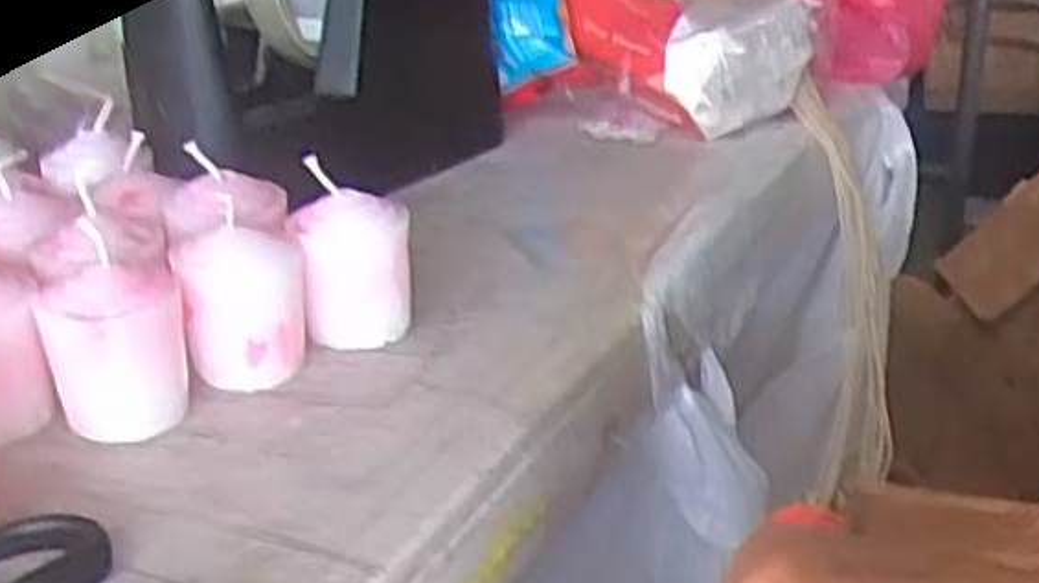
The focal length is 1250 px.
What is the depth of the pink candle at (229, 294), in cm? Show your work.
Edges: (225, 194), (265, 390)
Actual size ~ 6.1 cm
Size in the image = sqrt((265 - 225)**2 + (390 - 194)**2) = 200 px
Distance from the camera = focal length * actual size / size in the image = 1250 * 6.1 / 200 = 38.1 cm
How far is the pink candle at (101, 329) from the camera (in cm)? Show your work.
Edges: (82, 214), (148, 440)
Actual size ~ 6.7 cm
Size in the image = sqrt((148 - 82)**2 + (440 - 214)**2) = 235 px
Distance from the camera = focal length * actual size / size in the image = 1250 * 6.7 / 235 = 35.6 cm
